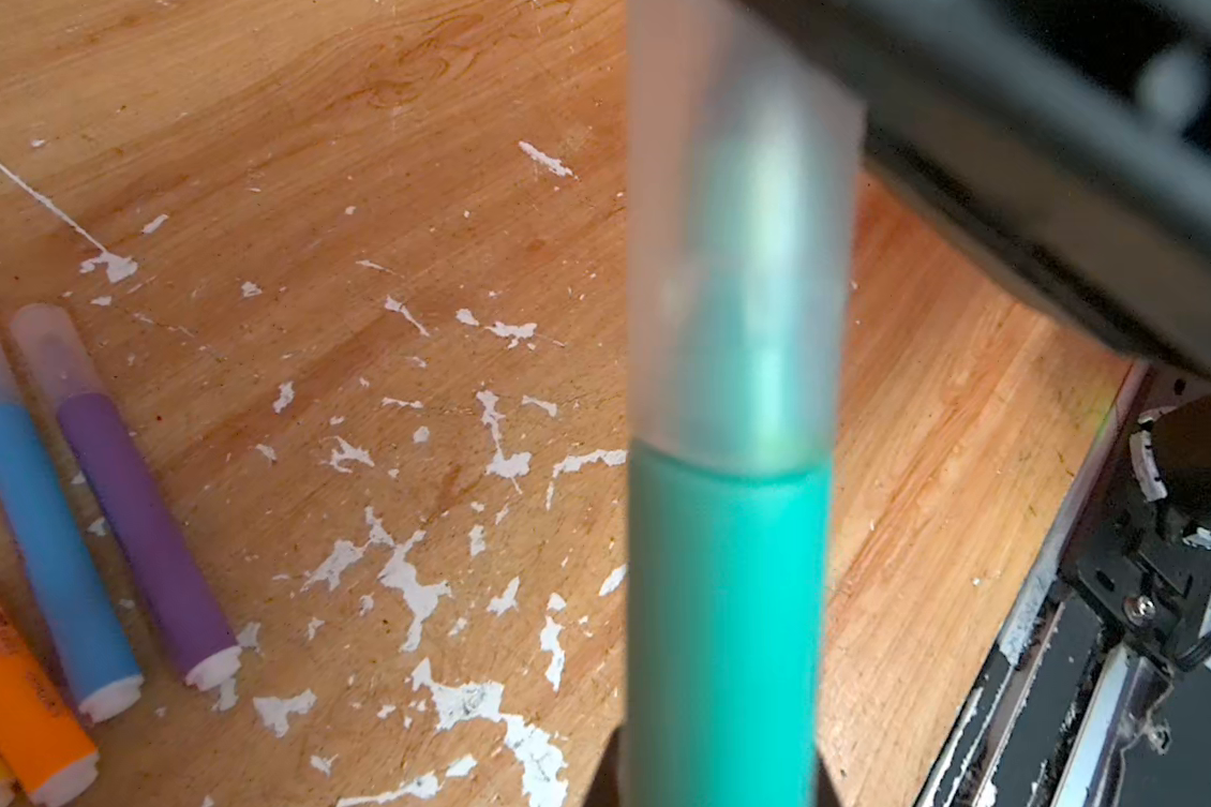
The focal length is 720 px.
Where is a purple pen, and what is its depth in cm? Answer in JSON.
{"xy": [173, 588], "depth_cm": 22.1}
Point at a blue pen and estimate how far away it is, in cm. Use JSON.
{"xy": [94, 655], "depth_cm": 20.8}
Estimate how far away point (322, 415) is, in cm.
26.8
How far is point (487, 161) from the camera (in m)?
0.34
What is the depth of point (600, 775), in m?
0.09
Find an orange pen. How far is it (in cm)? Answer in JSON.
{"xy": [38, 735], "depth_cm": 19.7}
